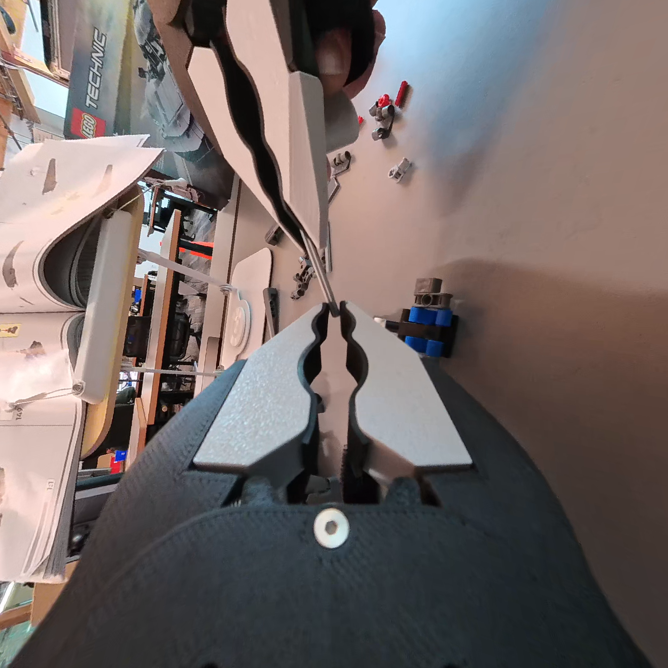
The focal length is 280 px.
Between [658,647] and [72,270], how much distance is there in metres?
0.447

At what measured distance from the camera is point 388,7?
24.0 cm

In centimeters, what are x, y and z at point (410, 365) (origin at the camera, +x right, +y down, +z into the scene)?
(2.5, 1.0, 9.2)

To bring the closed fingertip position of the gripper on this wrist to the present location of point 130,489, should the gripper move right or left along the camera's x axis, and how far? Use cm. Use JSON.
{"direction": "left", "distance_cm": 4.3}

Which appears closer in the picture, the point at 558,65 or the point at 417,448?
the point at 417,448

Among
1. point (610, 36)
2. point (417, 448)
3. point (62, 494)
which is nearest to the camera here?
point (417, 448)

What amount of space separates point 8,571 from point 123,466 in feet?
14.370

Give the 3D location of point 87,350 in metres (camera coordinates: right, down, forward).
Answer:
(-0.244, 0.016, 0.278)

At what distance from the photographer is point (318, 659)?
0.037 metres

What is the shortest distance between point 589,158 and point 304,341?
0.143 m

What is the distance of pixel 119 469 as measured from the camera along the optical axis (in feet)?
11.761

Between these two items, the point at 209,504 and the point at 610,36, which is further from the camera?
the point at 610,36

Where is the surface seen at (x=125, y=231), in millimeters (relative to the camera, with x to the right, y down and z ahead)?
(-237, -117, 319)

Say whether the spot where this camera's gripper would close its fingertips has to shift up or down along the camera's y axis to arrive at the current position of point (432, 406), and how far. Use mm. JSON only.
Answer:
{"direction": "down", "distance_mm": 36}

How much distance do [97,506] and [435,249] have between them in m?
0.859

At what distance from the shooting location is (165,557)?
0.150 feet

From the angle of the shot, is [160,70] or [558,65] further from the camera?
[160,70]

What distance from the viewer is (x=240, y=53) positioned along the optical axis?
11.1cm

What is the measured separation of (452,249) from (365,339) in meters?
0.100

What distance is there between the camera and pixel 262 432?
0.231 feet

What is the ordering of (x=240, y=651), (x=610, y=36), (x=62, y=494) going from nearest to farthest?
(x=240, y=651) → (x=610, y=36) → (x=62, y=494)

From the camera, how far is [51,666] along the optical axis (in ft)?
0.124

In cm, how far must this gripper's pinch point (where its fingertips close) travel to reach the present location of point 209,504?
11.0

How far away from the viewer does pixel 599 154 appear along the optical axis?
117mm

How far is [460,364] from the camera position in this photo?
0.154 m

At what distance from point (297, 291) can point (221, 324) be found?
31.1 cm

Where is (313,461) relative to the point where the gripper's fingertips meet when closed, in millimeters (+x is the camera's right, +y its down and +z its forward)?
(-17, 126, 92)
